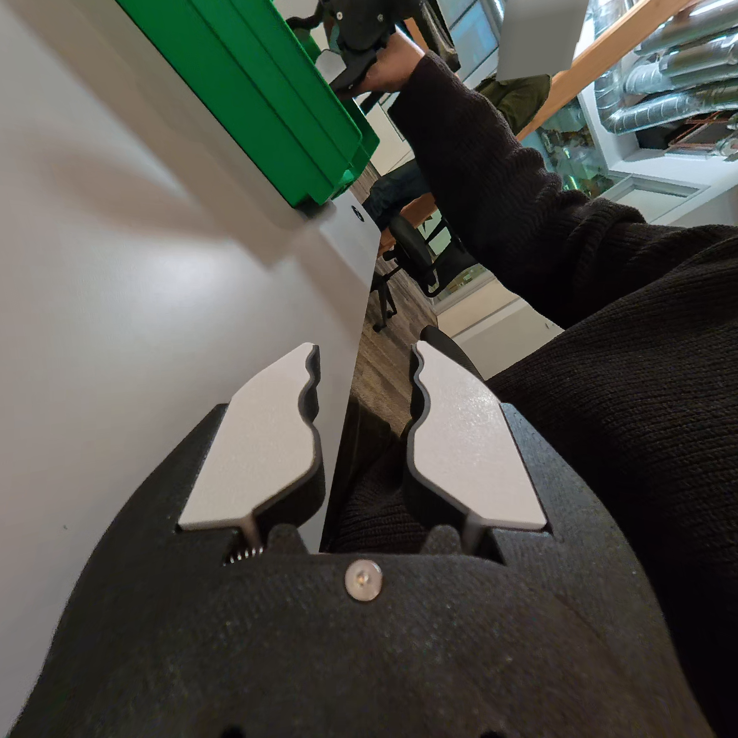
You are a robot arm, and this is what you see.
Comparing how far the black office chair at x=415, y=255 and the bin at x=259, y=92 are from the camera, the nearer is the bin.
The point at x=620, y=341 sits ten inches from the camera.
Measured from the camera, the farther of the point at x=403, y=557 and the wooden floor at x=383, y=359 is the wooden floor at x=383, y=359.
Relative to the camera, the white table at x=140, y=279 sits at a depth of six inches.
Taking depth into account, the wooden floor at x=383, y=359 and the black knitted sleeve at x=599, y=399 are seventy-five inches apart.
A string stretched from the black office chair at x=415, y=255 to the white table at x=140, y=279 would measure seventy-eight inches.
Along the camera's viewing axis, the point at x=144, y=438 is five inches out.
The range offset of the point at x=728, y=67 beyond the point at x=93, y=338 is sixty-nine inches.
